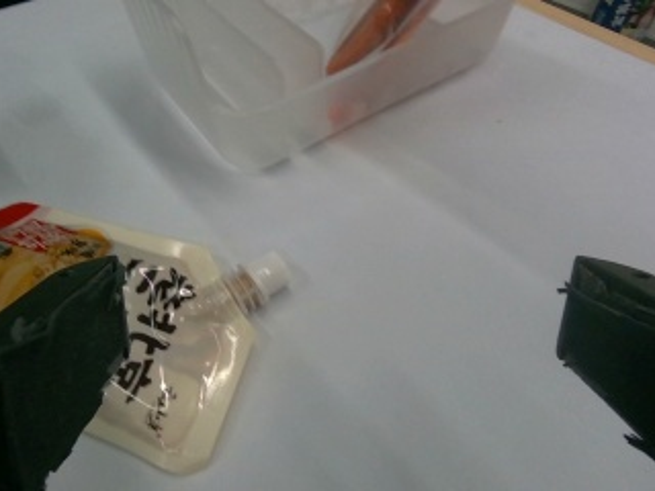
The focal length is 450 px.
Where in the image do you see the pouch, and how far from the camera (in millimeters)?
(170, 346), 182 millimeters

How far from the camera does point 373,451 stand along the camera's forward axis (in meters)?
0.170

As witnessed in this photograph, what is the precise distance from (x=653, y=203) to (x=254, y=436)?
0.777 ft

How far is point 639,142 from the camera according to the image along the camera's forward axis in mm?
275

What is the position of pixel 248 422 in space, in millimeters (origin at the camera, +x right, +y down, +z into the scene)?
(-31, 70, 175)

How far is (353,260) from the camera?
22.0 cm

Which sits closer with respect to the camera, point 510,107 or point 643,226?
point 643,226

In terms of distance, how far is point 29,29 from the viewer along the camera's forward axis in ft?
1.120

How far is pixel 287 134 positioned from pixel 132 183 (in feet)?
0.309

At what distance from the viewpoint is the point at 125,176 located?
0.250 meters

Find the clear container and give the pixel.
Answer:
(279, 131)

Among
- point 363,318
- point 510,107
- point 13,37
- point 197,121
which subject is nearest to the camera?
point 363,318

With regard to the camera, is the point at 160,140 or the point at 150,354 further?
the point at 160,140

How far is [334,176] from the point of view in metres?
0.253

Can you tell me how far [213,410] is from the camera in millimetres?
170

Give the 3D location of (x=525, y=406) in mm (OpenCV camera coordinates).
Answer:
(79, 64, 182)

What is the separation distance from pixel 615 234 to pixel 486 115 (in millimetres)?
104

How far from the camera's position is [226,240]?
0.226m

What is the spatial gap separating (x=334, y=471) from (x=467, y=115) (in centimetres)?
22.3
